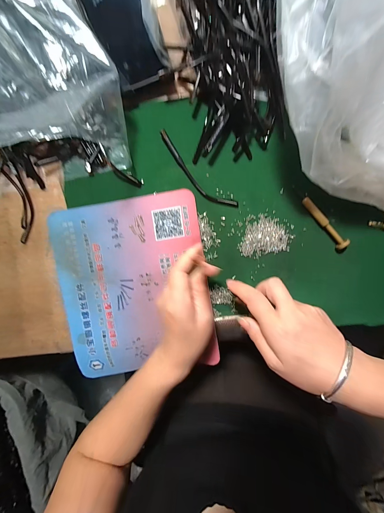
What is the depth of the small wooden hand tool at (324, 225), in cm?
28.9
